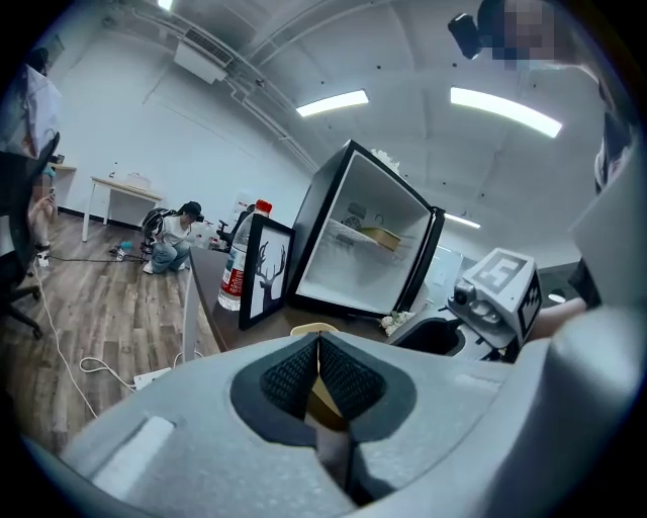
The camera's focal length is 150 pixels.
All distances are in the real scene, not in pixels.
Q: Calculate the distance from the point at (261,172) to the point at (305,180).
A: 1.2 meters.
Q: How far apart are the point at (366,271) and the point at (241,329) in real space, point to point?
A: 0.6 meters.
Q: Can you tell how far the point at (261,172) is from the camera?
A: 3.0 meters.
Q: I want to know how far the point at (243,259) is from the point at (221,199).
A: 3.1 meters.
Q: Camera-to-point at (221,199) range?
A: 2.6 meters.
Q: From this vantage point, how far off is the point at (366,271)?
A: 0.7 meters.
